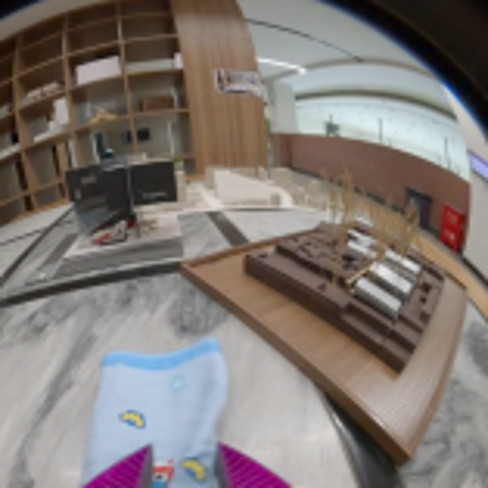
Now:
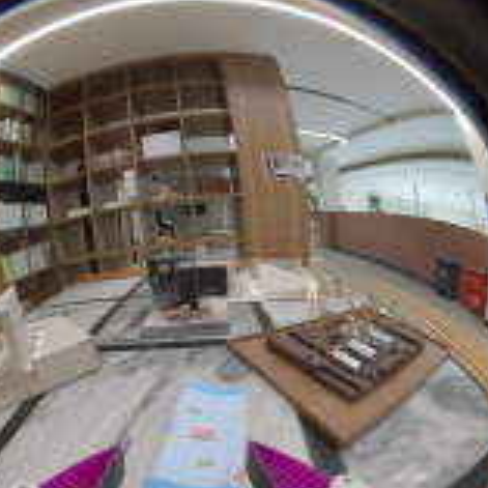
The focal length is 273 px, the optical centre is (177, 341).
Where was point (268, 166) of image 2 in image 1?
[220, 82]
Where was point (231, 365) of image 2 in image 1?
[193, 304]
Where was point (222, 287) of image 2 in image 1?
[168, 191]
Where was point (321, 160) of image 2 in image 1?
[276, 86]
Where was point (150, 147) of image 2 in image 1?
[85, 74]
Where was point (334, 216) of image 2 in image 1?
[289, 137]
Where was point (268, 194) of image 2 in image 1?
[219, 108]
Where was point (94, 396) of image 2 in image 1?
out of view
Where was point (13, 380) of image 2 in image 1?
out of view
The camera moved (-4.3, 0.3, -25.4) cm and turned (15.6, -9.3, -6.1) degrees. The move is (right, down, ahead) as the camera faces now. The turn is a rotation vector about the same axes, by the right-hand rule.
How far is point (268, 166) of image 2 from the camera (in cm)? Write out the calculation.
Same point in image 1: (220, 82)
Lens distortion: too large to triangulate
Depth by eye ≈ 227.0 cm
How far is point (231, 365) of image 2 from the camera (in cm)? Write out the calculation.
Same point in image 1: (193, 304)
Lens distortion: small
With the camera's turn undone = (193, 304) rotated by (-15.6, 9.3, 6.1) degrees = (238, 383)
Shift in y = 383 - 365 = 18 px
Pixels from centre = 383 - 341 = 42 px
Depth = (focal length * move down - pixels from centre * move ahead) / shift = (273 * 0.3 - 42 * (-25.4)) / 18 = (81.9 - (-1066.8)) / 18 = 1148.7 / 18 = 63.8 cm
